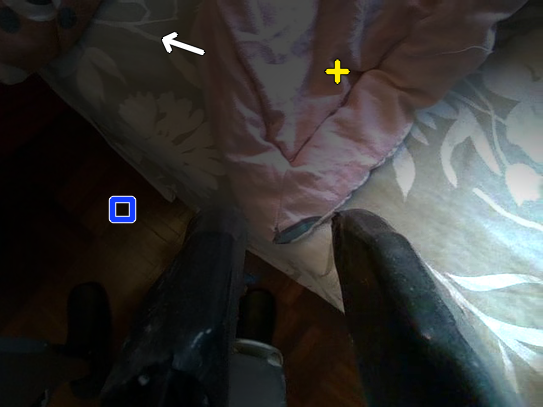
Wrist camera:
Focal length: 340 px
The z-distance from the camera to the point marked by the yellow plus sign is 227 mm.
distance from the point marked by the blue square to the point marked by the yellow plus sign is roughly 576 mm
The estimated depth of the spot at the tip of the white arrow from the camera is 249 mm.
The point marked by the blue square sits 679 mm from the camera.
